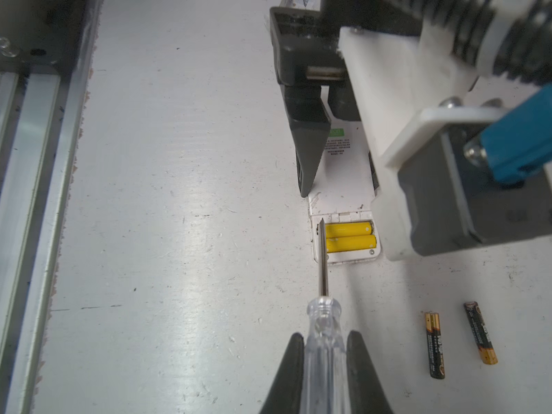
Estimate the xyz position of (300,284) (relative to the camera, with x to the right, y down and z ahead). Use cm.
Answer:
(2.0, 5.7, 17.6)

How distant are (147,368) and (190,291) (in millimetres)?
51

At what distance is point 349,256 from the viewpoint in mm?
169

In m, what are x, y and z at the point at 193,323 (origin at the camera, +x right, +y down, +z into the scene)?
(-0.057, 0.078, 0.174)

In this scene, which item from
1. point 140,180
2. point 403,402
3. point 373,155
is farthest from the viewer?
point 140,180

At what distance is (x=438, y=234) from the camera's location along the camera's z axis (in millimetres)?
56

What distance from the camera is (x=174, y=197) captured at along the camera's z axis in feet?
0.66

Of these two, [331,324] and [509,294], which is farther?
[509,294]

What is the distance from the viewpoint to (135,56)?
0.24m

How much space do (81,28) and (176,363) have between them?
283 mm

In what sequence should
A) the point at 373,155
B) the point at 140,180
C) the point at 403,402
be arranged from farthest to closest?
the point at 140,180 > the point at 403,402 > the point at 373,155

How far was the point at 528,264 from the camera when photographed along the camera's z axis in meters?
0.17

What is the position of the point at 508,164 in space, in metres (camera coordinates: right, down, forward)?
(0.054, -0.010, 0.046)

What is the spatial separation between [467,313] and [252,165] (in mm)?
210

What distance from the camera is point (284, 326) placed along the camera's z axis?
0.551ft

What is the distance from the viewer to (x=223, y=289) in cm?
17.9

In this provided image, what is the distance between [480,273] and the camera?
0.555 ft

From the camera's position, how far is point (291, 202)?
195mm

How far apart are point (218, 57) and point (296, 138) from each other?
0.16m

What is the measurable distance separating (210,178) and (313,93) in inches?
4.50

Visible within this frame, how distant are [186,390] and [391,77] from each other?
20.6 centimetres

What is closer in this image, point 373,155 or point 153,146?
point 373,155
